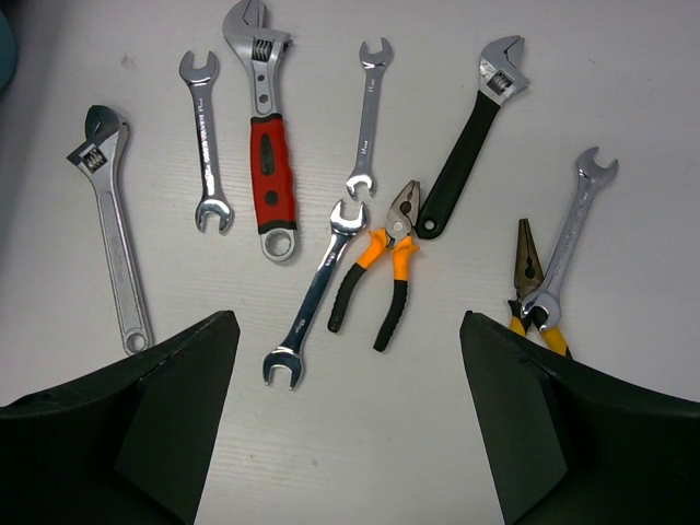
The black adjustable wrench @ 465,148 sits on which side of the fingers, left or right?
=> With the gripper as reference, the black adjustable wrench @ 465,148 sits to the right.
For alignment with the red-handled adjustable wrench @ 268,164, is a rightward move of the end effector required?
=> no
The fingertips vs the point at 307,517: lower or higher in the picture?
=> The fingertips are higher in the picture.
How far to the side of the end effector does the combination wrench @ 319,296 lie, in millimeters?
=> In the left-right direction, the combination wrench @ 319,296 is displaced from the claw by 23 mm to the left.
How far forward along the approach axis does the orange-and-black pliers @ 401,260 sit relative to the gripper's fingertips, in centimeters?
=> Measured along the approach axis, the fingertips are short of the orange-and-black pliers @ 401,260 by 14.5 cm.
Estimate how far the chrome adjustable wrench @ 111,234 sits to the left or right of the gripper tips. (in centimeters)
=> Seen from the wrist camera, the chrome adjustable wrench @ 111,234 is offset from the fingertips by 21.8 cm to the left.
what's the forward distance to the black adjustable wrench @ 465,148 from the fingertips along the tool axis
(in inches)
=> Counting only the direction the gripper points, the black adjustable wrench @ 465,148 is ahead of the jaw tips by 8.8 in.
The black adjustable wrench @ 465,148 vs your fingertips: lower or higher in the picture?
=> In the picture, the black adjustable wrench @ 465,148 appears higher than the fingertips.
